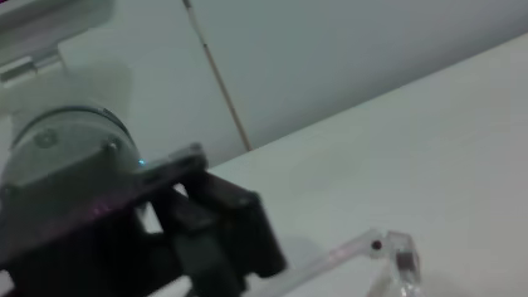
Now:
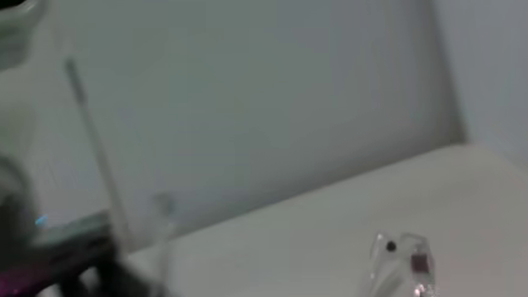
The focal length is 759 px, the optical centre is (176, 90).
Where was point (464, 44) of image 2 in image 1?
out of view
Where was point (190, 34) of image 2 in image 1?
out of view
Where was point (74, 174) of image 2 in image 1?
[187, 79]
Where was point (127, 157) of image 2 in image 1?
[237, 59]
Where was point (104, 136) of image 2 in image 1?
[213, 40]
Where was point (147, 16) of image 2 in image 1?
out of view
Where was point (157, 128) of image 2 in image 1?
[265, 28]
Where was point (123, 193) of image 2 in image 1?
[237, 93]
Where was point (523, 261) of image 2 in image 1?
out of view
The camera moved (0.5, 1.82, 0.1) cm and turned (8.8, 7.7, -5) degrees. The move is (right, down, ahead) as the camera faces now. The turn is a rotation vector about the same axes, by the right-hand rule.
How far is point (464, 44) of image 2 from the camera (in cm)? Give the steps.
Same point in image 1: out of view, so can't triangulate
Depth ≈ 73.7 cm
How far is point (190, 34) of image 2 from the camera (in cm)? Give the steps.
Same point in image 1: out of view, so can't triangulate
Depth ≈ 71.3 cm
